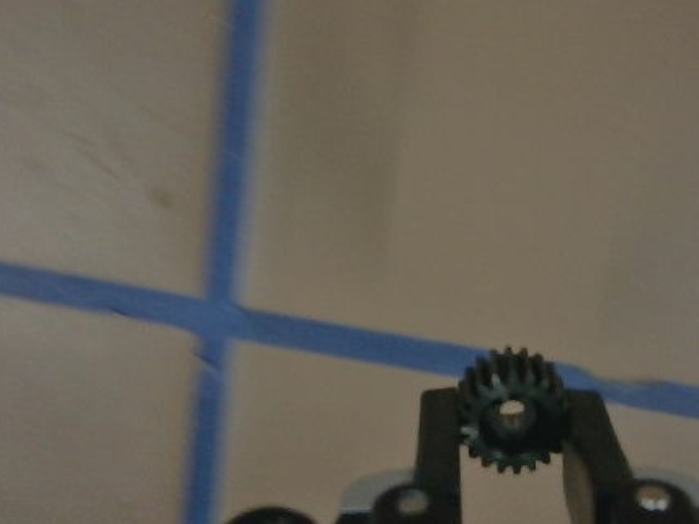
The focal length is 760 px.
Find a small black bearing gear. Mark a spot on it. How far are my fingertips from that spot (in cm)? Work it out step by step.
Where the fingertips would meet: pixel (510, 440), depth ≈ 16.0 cm
Small black bearing gear: pixel (513, 413), depth ≈ 15.3 cm
Ahead = object depth − fingertip depth = 15.3 − 16.0 = -0.7 cm
Right of the fingertips ≈ 0.0 cm
Down from the fingertips ≈ -0.8 cm
Total distance = √(ahead² + right² + down²) = √((-0.7)² + 0.0² + (-0.8)²) = 1.1 cm
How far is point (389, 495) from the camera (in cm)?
11.5
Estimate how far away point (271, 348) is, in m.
0.23
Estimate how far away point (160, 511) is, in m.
0.23
